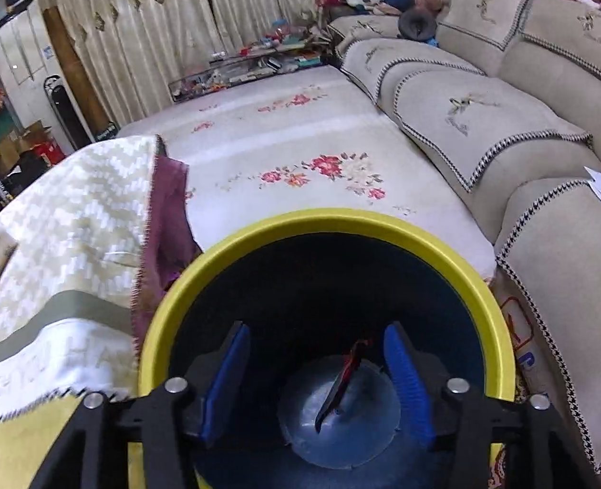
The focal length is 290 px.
<question>Give a pixel on the beige sofa, and its distance along the optical axis in inches. If something is missing from the image, reply N/A.</question>
<answer>(533, 143), 21.6 in</answer>
<question>Is the point at (523, 344) more in the foreground than the point at (473, 43)? (Y/N)</question>
<answer>Y</answer>
<question>Locate a yellow-rimmed bin with one point. If something is missing from the image, reply N/A.</question>
<answer>(319, 222)</answer>
